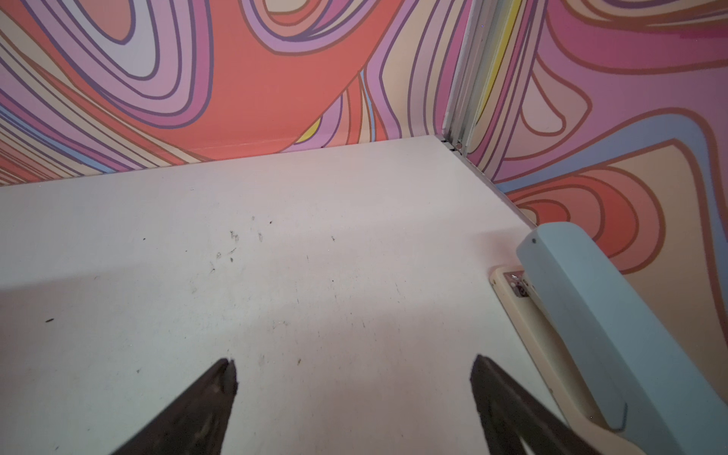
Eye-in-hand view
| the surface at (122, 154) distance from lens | 370 millimetres |
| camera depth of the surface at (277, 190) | 314 millimetres |
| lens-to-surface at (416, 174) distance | 339 millimetres |
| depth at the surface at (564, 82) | 278 millimetres |
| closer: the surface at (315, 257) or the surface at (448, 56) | The surface at (315, 257) |
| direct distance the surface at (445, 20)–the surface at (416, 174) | 212 millimetres |
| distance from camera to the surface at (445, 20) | 357 millimetres |
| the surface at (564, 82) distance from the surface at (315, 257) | 322 millimetres |
